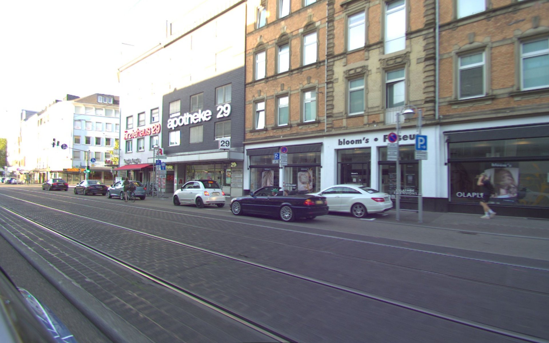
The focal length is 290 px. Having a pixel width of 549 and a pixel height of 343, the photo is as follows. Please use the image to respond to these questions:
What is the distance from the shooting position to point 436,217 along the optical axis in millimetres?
12093

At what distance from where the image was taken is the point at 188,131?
28.1m

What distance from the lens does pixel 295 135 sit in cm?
1955

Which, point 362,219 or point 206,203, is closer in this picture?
point 362,219

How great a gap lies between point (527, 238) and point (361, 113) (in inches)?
398

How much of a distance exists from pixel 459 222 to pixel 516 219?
2522mm

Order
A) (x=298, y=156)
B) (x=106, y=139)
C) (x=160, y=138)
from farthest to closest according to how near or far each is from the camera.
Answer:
(x=106, y=139), (x=160, y=138), (x=298, y=156)

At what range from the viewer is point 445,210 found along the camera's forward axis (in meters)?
13.5

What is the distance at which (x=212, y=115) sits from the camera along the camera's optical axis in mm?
25569

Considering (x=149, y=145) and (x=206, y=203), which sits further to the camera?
(x=149, y=145)

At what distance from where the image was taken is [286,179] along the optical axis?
2052 cm

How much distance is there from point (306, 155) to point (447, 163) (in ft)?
28.3

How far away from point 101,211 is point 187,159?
41.8 ft

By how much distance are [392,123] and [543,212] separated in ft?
23.4

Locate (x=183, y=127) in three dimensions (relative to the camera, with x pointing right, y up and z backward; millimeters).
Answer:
(-8713, 4199, -28634)

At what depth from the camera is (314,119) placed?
1889 centimetres

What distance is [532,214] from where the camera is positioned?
38.1 feet

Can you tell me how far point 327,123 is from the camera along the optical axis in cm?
1773

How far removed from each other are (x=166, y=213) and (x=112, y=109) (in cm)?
5901

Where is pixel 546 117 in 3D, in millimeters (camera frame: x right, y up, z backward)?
(11116, 2066, -11481)

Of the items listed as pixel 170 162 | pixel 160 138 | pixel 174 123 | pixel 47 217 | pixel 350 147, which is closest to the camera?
pixel 47 217

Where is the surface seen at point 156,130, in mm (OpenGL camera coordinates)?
(-12890, 4428, -32281)

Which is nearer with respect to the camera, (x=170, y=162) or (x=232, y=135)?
(x=232, y=135)
